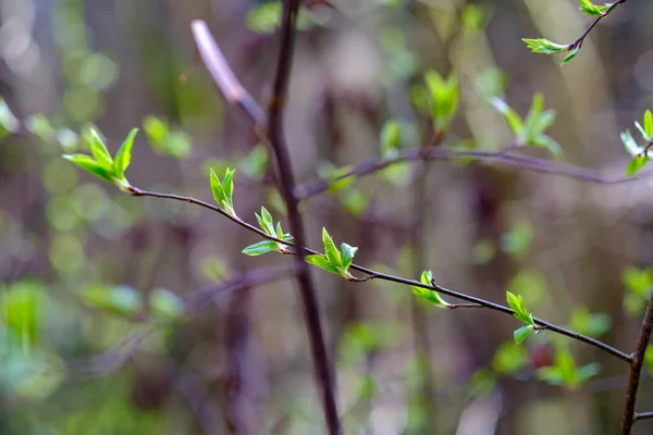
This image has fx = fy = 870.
What does the dark brown branch seen at column 393, row 278 measure lengthwise (cm)?
=> 17.0 centimeters
The young green leaf seen at column 442, row 99 — how long is it (cm)?
=> 2.5 centimeters
Depth to the dark brown branch seen at column 393, row 278, please. (Unit: cm)
=> 27.4 centimeters
What gripper opening do I need for the pair of leaves seen at column 106, row 160 (cm)?
=> 2.3 centimeters
What's the actual width across the young green leaf seen at column 442, row 99 (cm)?
=> 1.2 centimeters
what depth is the young green leaf seen at column 442, row 99 at
(Unit: cm)
=> 38.9 centimeters
Identify whichever of the pair of leaves seen at column 106, row 160 and the out-of-focus branch seen at column 479, row 158 lies farther from the camera.
=> the out-of-focus branch
